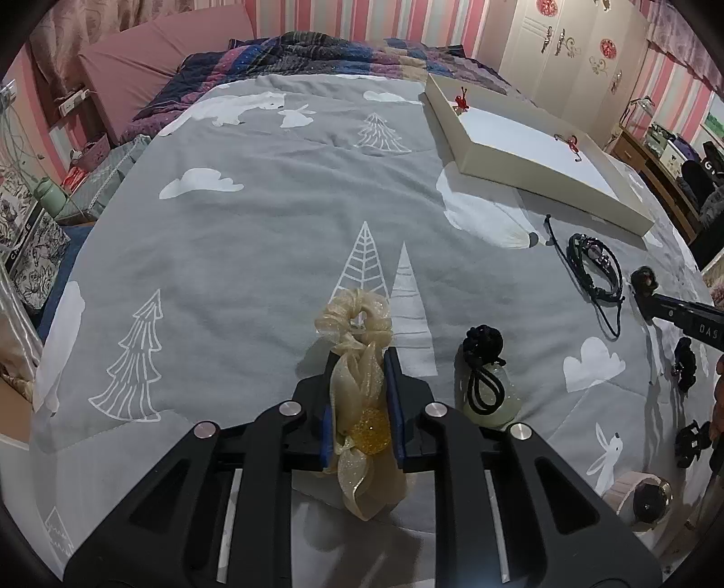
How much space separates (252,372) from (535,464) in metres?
0.119

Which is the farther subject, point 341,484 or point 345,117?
point 345,117

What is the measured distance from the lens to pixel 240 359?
0.403 ft

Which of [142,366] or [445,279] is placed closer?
[142,366]

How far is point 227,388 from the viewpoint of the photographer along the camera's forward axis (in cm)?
11.5

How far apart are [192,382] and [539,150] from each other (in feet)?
1.454

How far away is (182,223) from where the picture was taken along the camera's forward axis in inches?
6.38

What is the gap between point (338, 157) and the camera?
0.216 meters

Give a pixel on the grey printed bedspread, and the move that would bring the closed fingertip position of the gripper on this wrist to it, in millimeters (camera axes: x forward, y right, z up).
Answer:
[254,225], offset (36, -68, 75)

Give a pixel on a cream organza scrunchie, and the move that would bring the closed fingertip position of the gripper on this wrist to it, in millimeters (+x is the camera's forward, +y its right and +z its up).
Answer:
[359,362], offset (-29, 0, 8)

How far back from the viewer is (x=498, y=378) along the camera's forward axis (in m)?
0.127

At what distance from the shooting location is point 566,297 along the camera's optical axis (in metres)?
0.166

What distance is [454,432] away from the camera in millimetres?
64

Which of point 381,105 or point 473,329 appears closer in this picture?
point 473,329

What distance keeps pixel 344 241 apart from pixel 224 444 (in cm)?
13.1

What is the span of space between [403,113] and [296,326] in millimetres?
280

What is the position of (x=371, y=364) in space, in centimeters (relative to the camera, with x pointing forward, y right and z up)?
(10.0, 0.4, -2.8)

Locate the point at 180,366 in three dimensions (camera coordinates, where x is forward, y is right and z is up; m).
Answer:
(0.116, -0.091, -0.039)

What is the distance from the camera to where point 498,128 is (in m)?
0.307
